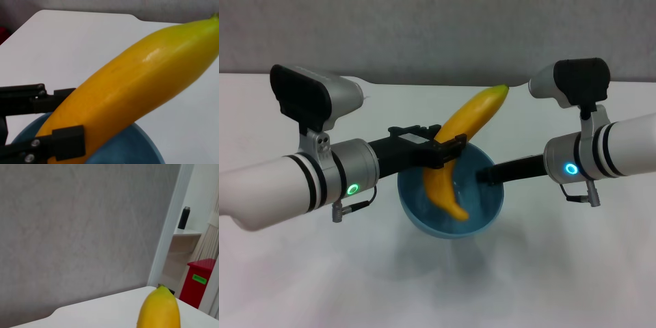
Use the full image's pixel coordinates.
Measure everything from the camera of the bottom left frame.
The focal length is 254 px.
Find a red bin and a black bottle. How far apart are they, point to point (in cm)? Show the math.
Red bin: pixel (198, 281), depth ≈ 161.5 cm
Black bottle: pixel (184, 218), depth ≈ 179.5 cm
Gap across the image ≈ 43.2 cm
Depth gap = 179.5 − 161.5 = 18.0 cm
Total distance = √(gap across the image² + depth gap²) = √(43.2² + 18.0²) = 46.8 cm
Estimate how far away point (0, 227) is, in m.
0.43
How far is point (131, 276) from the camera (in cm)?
73.8
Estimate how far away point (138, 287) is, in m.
0.79
